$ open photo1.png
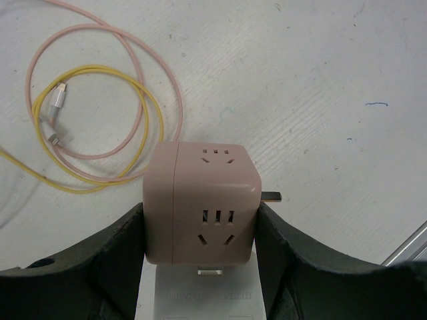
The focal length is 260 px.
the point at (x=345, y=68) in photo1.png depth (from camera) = 24.7 centimetres
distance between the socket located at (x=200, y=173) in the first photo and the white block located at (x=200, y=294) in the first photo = 7.3 centimetres
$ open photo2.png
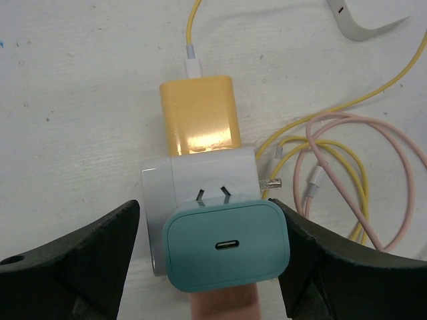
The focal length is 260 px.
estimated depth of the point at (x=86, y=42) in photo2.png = 18.9 centimetres
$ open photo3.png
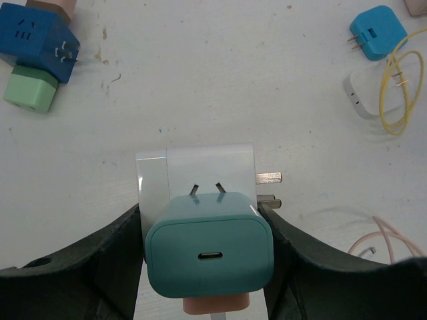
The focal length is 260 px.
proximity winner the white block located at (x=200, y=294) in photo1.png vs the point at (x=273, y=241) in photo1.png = The point at (x=273, y=241) in photo1.png
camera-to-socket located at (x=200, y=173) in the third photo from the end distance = 12.4 centimetres
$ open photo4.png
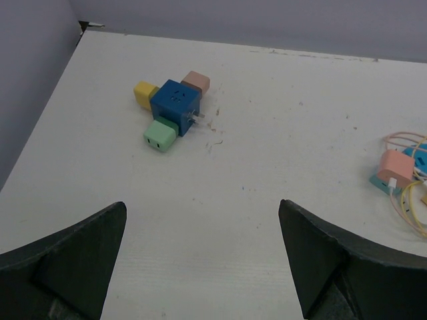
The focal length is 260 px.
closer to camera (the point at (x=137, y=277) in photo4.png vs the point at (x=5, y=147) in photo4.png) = The point at (x=137, y=277) in photo4.png
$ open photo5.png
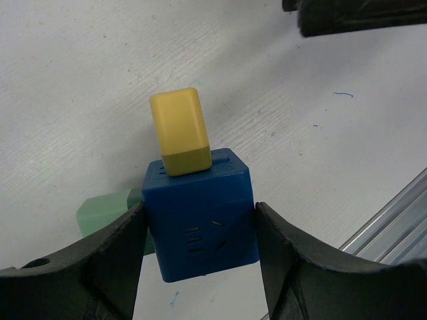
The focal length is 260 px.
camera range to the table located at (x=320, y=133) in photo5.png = 26.0 centimetres
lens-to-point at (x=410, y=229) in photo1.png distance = 27.2 centimetres
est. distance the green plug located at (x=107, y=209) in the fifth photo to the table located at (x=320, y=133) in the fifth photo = 20.8 centimetres
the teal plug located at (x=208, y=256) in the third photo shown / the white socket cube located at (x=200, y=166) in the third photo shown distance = 5.0 centimetres
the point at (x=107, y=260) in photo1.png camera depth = 8.1 centimetres
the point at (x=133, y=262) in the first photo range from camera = 10.6 centimetres
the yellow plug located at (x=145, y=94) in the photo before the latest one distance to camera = 42.2 centimetres
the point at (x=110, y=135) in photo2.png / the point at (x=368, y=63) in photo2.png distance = 20.7 centimetres
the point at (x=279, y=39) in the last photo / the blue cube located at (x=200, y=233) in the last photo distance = 19.4 centimetres
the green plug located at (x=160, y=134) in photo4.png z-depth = 40.2 centimetres
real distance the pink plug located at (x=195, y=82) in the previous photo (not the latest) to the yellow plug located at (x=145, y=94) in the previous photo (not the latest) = 8.7 centimetres
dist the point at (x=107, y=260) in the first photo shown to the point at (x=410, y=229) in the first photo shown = 30.9 centimetres
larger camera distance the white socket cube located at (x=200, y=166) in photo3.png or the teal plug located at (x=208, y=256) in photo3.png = The white socket cube
